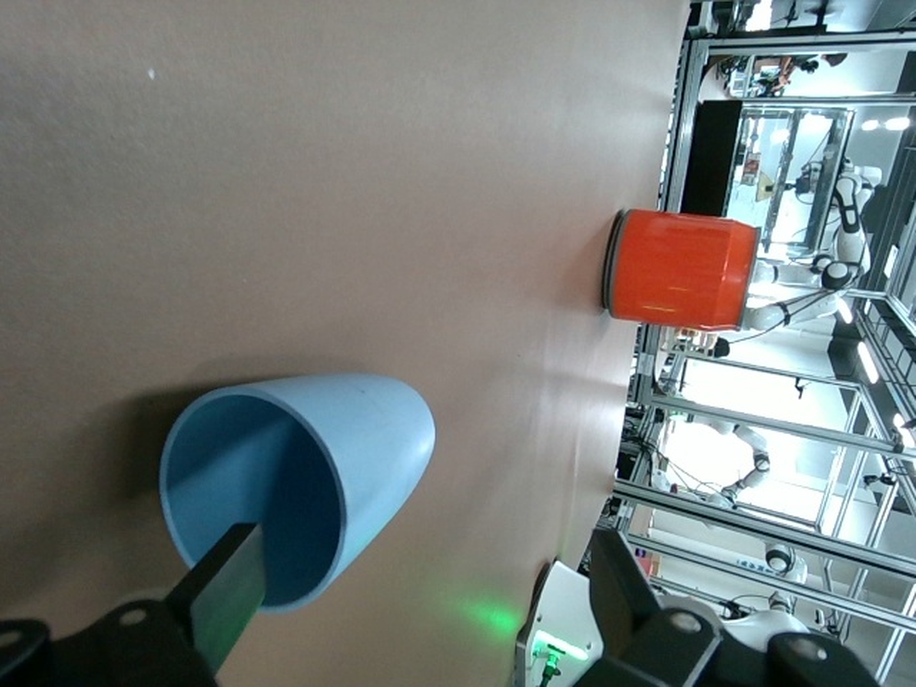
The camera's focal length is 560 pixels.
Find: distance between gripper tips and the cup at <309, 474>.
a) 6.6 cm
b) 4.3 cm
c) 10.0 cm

c) 10.0 cm

